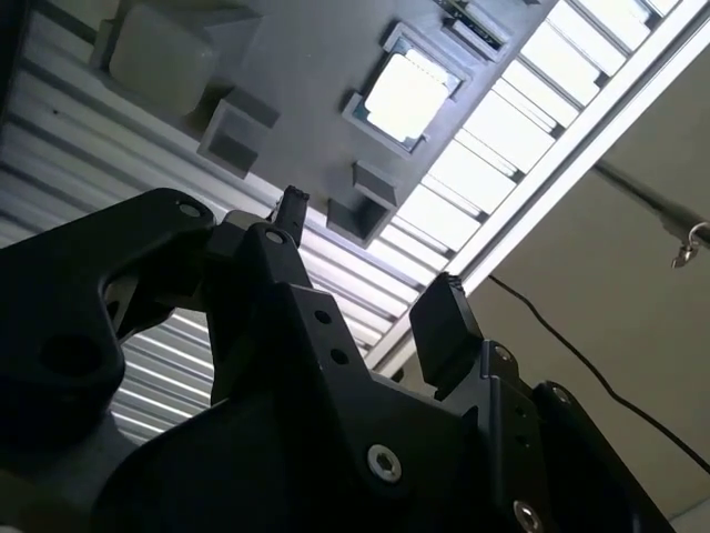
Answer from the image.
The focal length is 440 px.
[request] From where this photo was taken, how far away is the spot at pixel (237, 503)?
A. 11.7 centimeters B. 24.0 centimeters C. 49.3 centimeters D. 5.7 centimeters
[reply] D
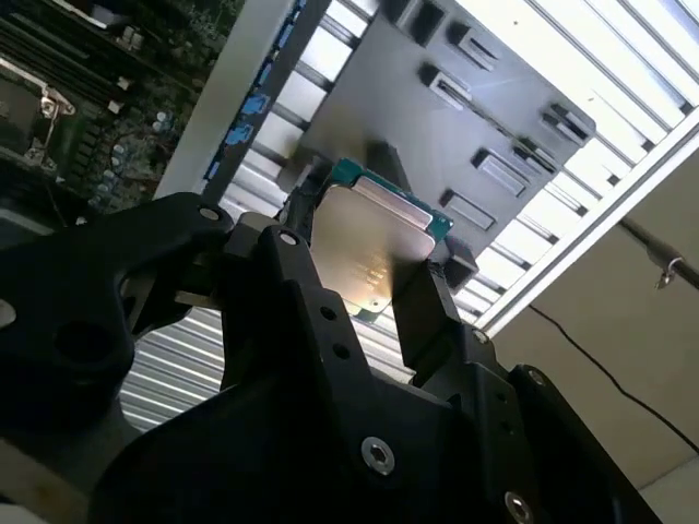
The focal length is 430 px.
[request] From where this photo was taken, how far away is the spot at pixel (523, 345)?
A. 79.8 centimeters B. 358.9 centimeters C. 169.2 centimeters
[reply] C
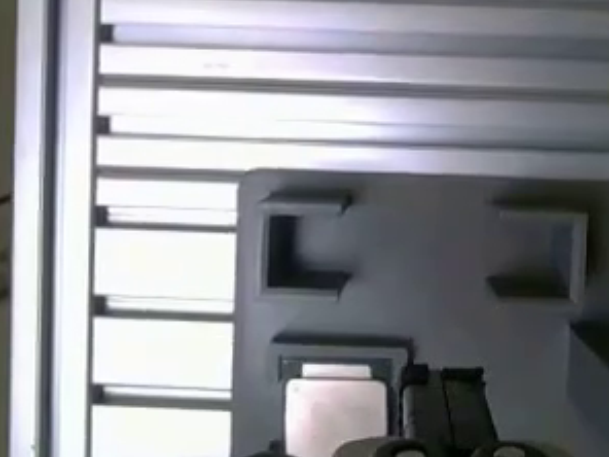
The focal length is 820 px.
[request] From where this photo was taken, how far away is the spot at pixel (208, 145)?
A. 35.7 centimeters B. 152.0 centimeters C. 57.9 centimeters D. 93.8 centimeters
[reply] A
